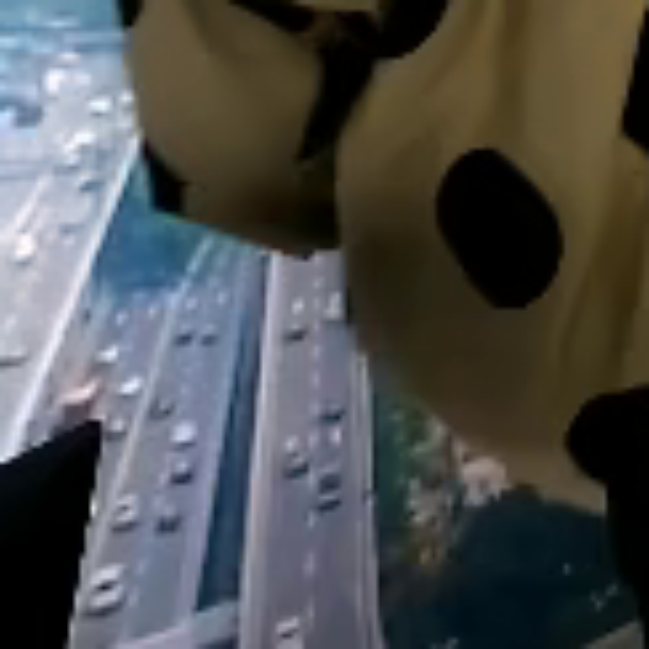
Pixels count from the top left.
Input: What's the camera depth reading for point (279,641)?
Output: 24cm.
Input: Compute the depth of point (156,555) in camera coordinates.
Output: 24cm.
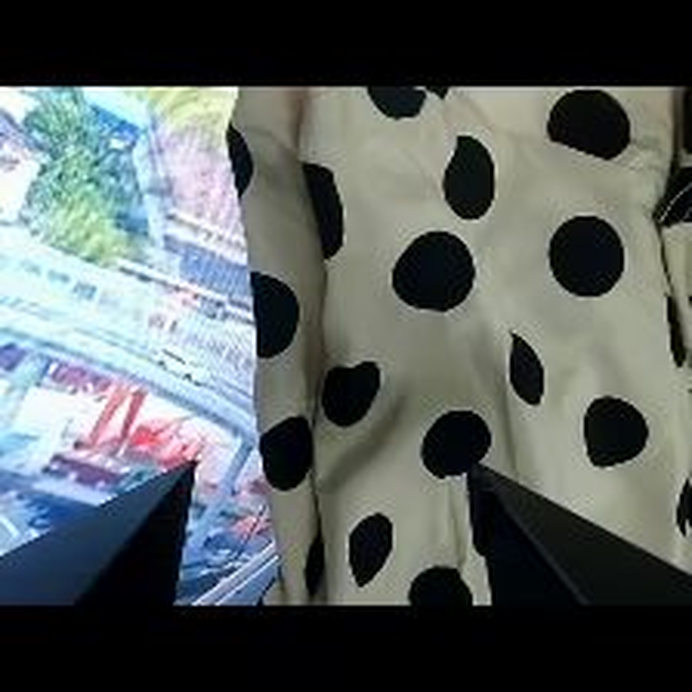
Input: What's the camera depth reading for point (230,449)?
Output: 27cm.
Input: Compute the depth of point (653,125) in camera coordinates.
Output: 29cm.
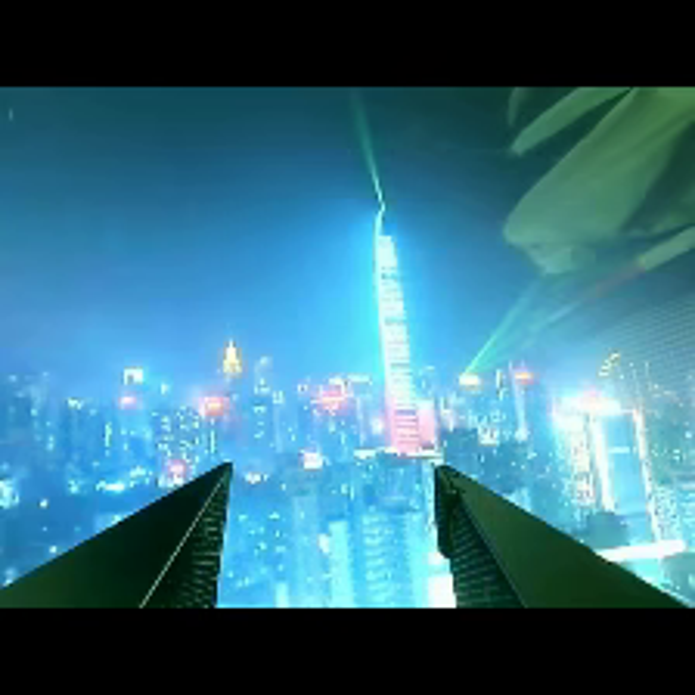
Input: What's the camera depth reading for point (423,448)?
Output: 54cm.
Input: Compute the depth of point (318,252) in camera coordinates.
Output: 54cm.
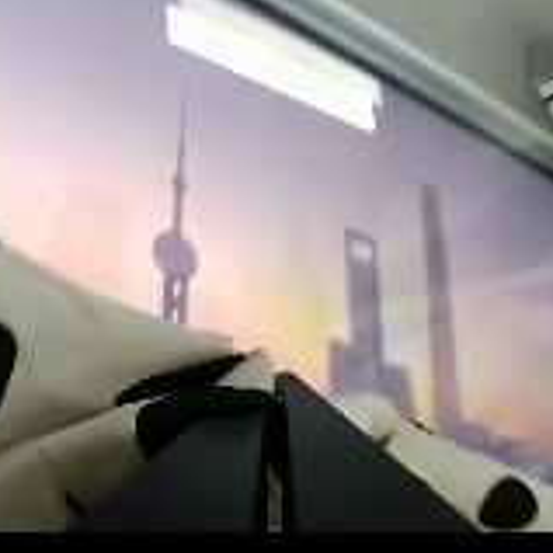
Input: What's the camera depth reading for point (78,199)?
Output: 52cm.
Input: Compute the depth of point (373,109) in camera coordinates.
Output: 75cm.
